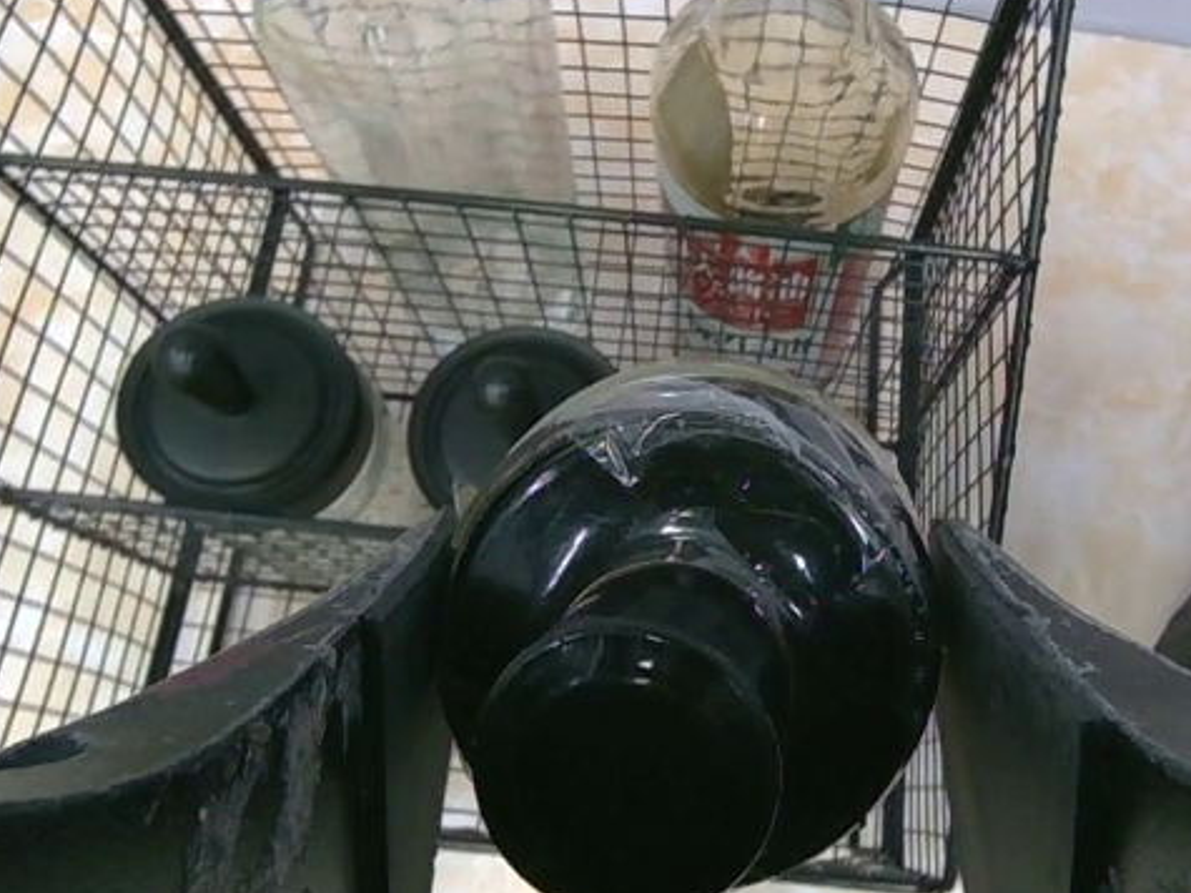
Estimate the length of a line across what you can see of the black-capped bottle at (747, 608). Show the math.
Actual size ≈ 5.8 cm
Opposite edges: (450, 714), (923, 547)
Size in pixels = √((923 − 450)² + (714 − 547)²) = 502 px
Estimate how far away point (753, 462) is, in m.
0.122
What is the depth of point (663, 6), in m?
0.512
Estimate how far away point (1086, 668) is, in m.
0.093
